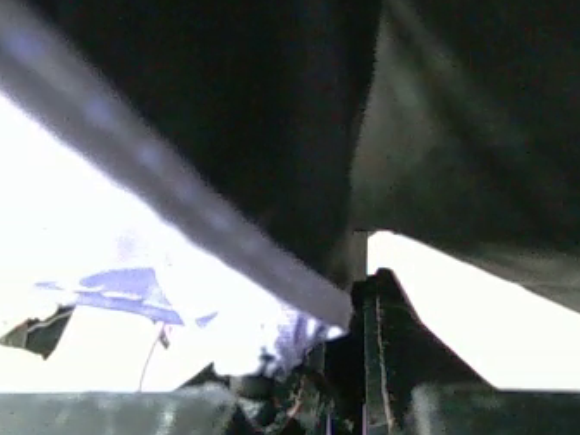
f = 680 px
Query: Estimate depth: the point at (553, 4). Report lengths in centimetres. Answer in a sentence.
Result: The depth of the point at (553, 4) is 16.5 centimetres.
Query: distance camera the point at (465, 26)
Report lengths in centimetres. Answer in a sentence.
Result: The point at (465, 26) has a depth from the camera of 18.0 centimetres.
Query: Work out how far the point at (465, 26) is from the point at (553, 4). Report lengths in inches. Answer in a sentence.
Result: The distance from the point at (465, 26) to the point at (553, 4) is 1.0 inches.
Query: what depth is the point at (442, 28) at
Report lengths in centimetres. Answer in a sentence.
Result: The z-distance from the camera to the point at (442, 28) is 18.4 centimetres.
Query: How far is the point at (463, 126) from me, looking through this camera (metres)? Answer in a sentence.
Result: The point at (463, 126) is at a depth of 0.198 metres.
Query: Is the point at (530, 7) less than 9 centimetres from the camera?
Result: no
